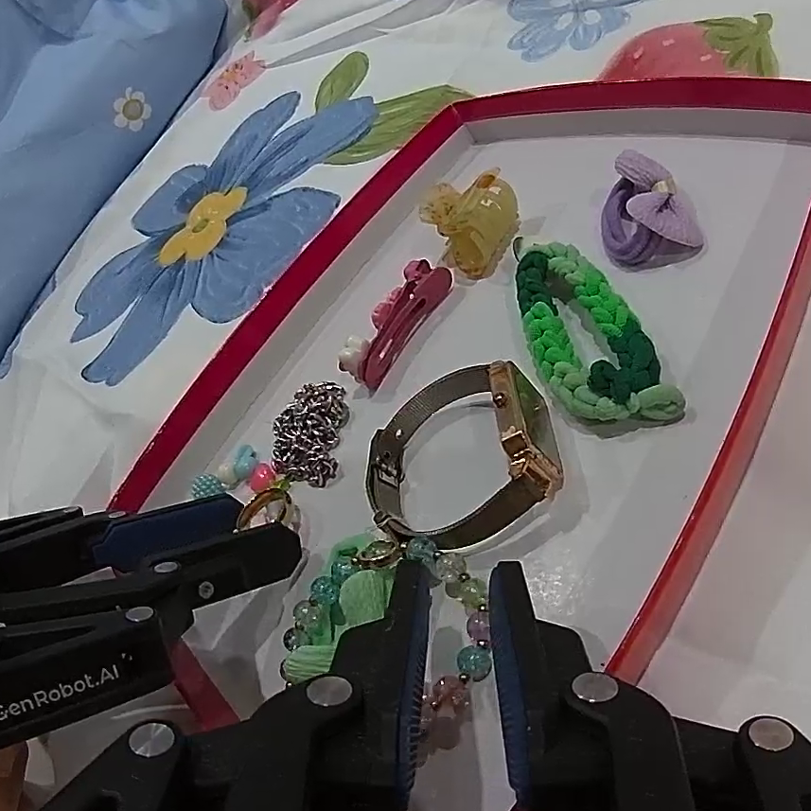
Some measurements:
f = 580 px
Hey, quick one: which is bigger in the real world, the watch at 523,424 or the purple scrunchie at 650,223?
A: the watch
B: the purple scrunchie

A

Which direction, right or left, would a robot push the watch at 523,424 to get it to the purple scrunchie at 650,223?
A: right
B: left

A

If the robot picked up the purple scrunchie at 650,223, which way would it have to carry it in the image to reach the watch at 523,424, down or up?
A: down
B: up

A

